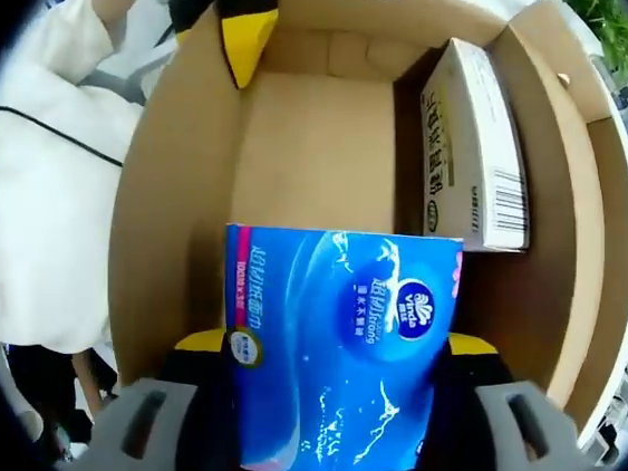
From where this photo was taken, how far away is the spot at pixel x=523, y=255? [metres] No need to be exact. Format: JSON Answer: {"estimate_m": 0.07}
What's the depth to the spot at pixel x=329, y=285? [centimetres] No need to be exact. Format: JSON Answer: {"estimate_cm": 8}
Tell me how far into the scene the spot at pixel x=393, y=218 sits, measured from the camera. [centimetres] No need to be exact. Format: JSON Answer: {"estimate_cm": 14}
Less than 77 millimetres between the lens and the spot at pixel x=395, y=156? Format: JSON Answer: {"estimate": false}
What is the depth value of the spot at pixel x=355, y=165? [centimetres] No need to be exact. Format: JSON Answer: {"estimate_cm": 14}
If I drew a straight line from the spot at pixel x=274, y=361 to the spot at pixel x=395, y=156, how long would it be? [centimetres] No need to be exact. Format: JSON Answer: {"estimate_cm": 13}
